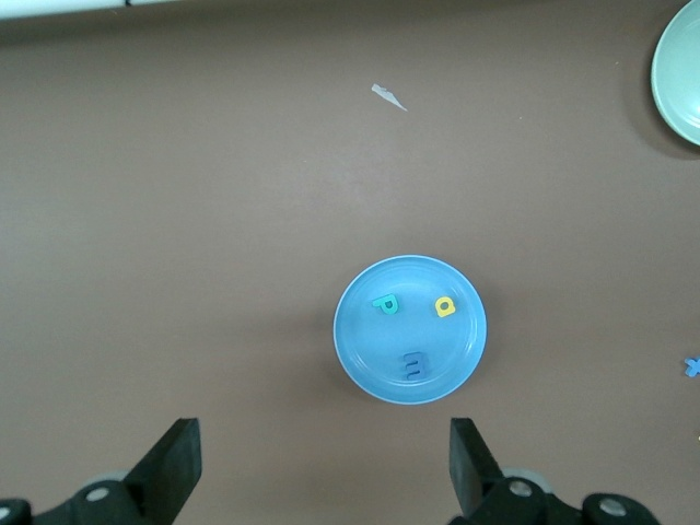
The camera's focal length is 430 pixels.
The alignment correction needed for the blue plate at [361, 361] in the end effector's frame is 2.0 cm to the right and 9.8 cm down.
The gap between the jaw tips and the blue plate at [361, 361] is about 40.5 cm.
